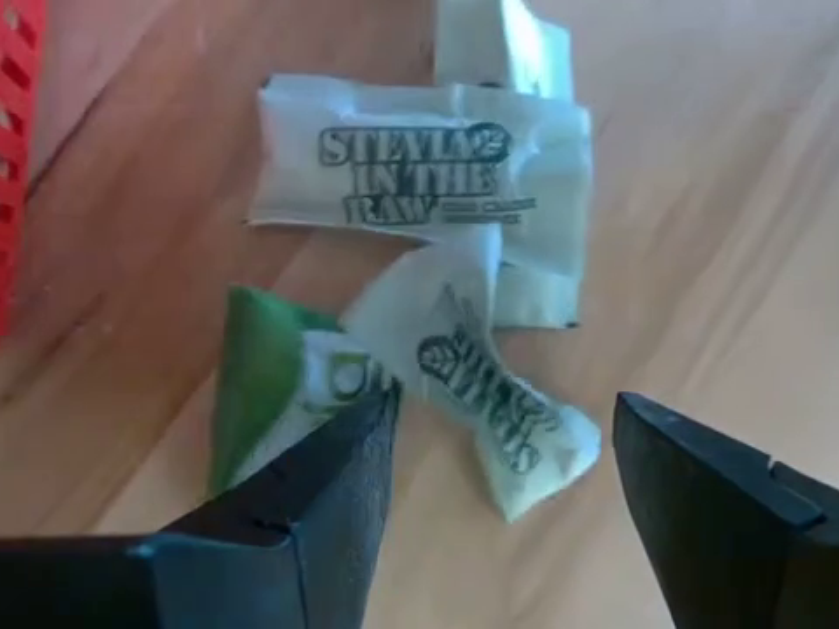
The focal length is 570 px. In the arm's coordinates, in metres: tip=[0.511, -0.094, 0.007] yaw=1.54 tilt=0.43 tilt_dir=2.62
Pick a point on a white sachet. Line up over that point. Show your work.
White sachet: at (492, 388)
Spot straight below the gripper: (509, 412)
Error right in the image ≈ -0.003 m
Error up in the image ≈ 0.004 m
Image right, in the arm's axes = (cos(yaw), sin(yaw)) = (cos(1.54), sin(1.54)) = (0.031, 1.000)
Image up, in the arm's axes = (-sin(yaw), cos(yaw)) = (-1.000, 0.031)
Move = error right × image right + error up × image up = -0.003 × (0.031, 1.000) + 0.004 × (-1.000, 0.031) = (-0.004, -0.003) m
Target = tip + move = (0.511, -0.094) + (-0.004, -0.003) = (0.507, -0.097) m
Distance to move = √((-0.004)² + (-0.003)²) = 0.005 m
Lined up to begin with (within 0.02 m)? 0.005 < 0.02, so yes
